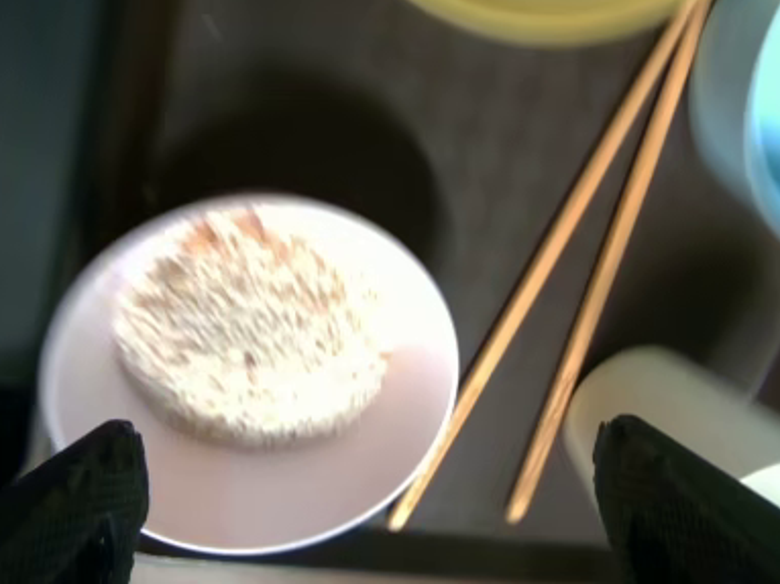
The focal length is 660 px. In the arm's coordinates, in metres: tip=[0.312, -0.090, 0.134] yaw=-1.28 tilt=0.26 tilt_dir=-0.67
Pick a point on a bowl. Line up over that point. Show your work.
Bowl: at (245, 501)
Where the gripper would land: (277, 197)
Offset right in the picture ≈ -0.017 m
Offset up in the picture ≈ -0.100 m
Picture right, in the arm's axes = (cos(yaw), sin(yaw)) = (cos(-1.28), sin(-1.28)) = (0.287, -0.958)
Picture up, in the arm's axes = (-sin(yaw), cos(yaw)) = (0.958, 0.287)
Move = offset right × picture right + offset up × picture up = -0.017 × (0.287, -0.958) + (-0.100) × (0.958, 0.287) = (-0.101, -0.012) m
Target = tip + move = (0.312, -0.090) + (-0.101, -0.012) = (0.211, -0.102) m
Length of the move = √((-0.101)² + (-0.012)²) = 0.102 m
Lined up before the move (within 0.02 m)? 0.102 ≥ 0.02, so no
